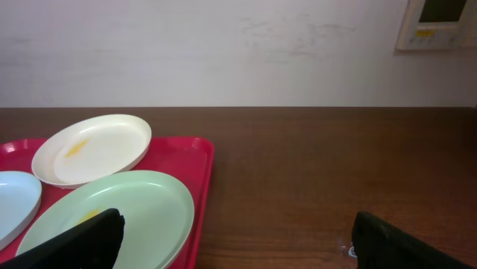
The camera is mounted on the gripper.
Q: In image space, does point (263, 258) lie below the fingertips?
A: Yes.
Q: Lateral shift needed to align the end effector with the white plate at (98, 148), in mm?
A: 254 millimetres to the left, more or less.
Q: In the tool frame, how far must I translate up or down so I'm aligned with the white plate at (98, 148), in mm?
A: Move the gripper 136 millimetres down.
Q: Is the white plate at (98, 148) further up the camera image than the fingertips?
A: Yes.
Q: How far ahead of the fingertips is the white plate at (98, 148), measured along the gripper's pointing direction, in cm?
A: 31.5 centimetres along the approach axis.
